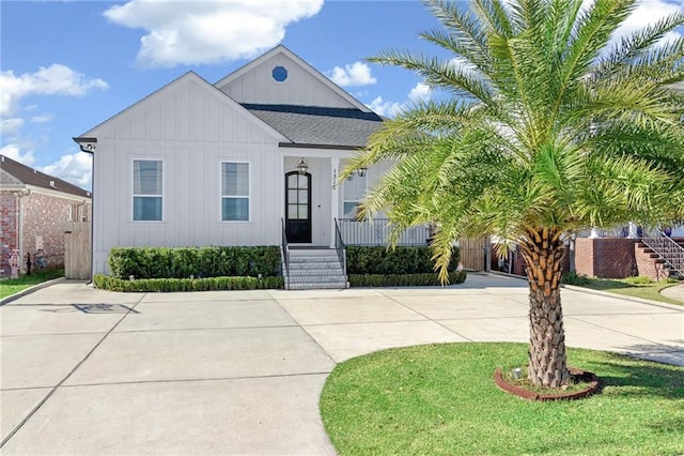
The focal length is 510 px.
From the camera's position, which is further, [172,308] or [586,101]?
[172,308]

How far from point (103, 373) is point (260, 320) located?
136 inches

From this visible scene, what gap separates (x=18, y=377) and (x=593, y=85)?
7.14 m

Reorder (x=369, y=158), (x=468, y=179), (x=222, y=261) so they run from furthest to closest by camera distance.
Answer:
(x=222, y=261) → (x=369, y=158) → (x=468, y=179)

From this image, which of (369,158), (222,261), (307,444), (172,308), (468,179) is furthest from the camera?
(222,261)

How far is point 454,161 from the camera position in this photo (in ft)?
14.4

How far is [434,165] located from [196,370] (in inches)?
148

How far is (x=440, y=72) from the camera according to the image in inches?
221

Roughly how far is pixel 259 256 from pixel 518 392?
943 cm

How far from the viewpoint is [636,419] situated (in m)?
4.40

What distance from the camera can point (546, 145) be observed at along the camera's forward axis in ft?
14.9

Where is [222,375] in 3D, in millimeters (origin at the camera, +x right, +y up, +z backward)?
(-1382, -1704, -5859)

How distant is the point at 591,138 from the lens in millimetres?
5141

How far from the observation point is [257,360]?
6488 mm

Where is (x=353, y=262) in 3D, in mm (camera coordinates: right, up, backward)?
(313, -970, -14109)

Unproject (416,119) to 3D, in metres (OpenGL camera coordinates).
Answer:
(0.81, 1.18, -5.52)

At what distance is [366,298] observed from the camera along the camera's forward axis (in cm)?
1180

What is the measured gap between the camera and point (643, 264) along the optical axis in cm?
1589

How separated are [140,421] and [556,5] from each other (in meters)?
5.47

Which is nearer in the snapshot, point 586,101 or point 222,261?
point 586,101

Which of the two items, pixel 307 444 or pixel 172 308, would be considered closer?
pixel 307 444

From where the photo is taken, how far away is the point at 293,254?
46.4ft

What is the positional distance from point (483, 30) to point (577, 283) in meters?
11.0
